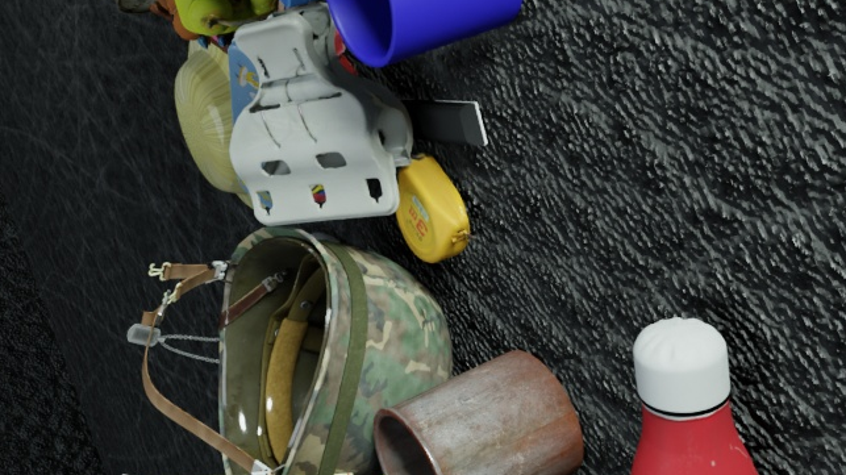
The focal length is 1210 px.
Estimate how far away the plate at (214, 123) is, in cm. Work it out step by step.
Endpoints: (196, 41), (220, 190)
True span: about 14.6 cm
Span in the image = sqrt((220 - 196)^2 + (190 - 41)^2) = 151 px
Depth = focal length * true span / span in the image = 1210 * 14.6 / 151 = 117.0 cm
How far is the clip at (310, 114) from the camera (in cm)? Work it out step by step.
Endpoints: (320, 3), (320, 221)
True span: about 14.8 cm
Span in the image = 221 - 3 = 218 px
Depth = focal length * true span / span in the image = 1210 * 14.8 / 218 = 82.1 cm
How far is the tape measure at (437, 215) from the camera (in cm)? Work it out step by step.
Endpoints: (410, 161), (457, 255)
True span: about 7.0 cm
Span in the image = sqrt((457 - 410)^2 + (255 - 161)^2) = 105 px
Depth = focal length * true span / span in the image = 1210 * 7.0 / 105 = 80.7 cm
